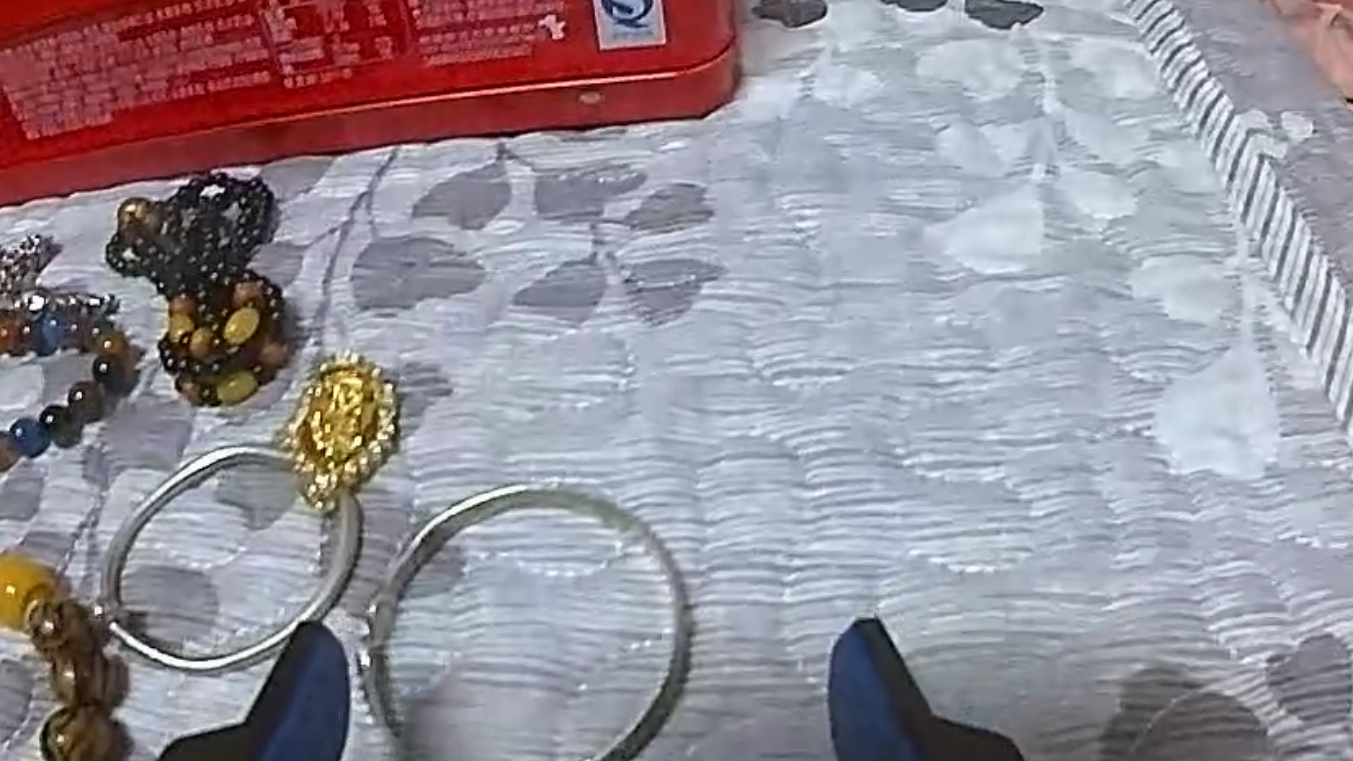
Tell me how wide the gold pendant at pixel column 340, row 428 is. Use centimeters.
~2.5 centimetres

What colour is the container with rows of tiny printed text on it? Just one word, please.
Red

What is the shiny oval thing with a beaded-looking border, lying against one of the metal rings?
It looks like an ornate piece of jewellery, such as a pendant or brooch.

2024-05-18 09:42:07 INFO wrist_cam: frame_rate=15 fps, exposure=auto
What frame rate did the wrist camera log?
The wrist camera logged a frame rate of 15 fps.

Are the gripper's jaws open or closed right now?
They are open.

